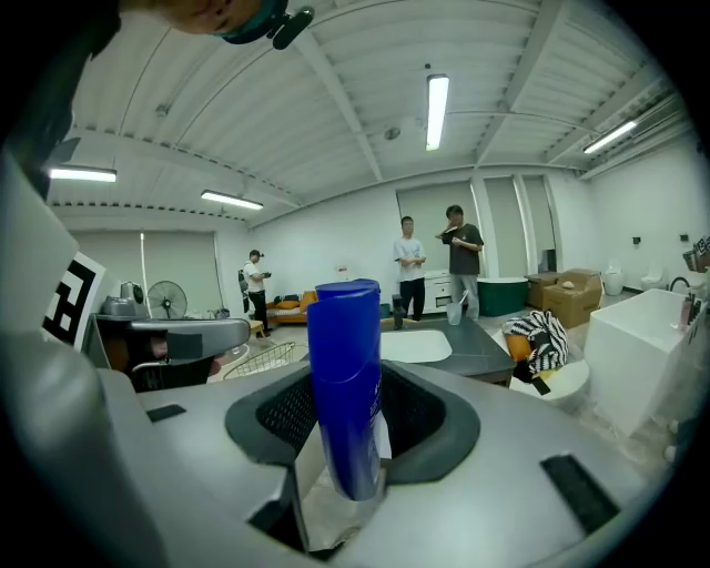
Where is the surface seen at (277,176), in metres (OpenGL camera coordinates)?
(-1.310, 1.769, -2.442)

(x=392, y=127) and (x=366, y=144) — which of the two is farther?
(x=366, y=144)

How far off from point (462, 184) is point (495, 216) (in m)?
0.885

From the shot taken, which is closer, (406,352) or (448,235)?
(406,352)

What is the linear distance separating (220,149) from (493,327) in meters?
4.290

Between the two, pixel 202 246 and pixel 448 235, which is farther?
pixel 202 246

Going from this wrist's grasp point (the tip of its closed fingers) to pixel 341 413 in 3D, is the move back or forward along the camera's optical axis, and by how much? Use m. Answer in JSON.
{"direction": "back", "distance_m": 0.035}

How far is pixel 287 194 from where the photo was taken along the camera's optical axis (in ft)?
10.174

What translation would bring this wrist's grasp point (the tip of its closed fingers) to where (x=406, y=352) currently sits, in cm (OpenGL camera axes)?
(21.4, -23.5, -51.6)

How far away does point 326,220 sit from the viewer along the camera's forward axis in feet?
11.527

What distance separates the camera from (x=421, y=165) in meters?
2.590

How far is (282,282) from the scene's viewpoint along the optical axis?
402.8 centimetres

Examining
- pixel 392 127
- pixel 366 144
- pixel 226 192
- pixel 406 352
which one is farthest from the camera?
pixel 226 192

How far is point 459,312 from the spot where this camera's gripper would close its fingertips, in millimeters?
860

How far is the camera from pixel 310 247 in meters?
3.698

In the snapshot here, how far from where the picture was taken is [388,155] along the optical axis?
2347 mm

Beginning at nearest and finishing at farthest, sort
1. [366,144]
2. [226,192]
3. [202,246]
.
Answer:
1. [366,144]
2. [226,192]
3. [202,246]

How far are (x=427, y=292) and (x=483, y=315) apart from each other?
1009mm

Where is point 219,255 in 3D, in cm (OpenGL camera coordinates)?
(-331.2, 60.4, -341.0)

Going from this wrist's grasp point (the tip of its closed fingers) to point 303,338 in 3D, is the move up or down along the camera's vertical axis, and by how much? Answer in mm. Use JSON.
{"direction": "down", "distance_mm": 921}

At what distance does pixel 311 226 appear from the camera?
3640 millimetres

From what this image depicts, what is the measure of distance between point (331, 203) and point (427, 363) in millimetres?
3616

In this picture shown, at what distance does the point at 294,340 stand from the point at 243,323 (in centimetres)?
281.8

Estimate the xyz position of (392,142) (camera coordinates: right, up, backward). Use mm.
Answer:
(546, 2011, -2000)

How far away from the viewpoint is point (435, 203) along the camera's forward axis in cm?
287.6

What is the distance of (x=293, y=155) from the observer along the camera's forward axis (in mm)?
2006

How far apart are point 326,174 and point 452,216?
7.343 ft
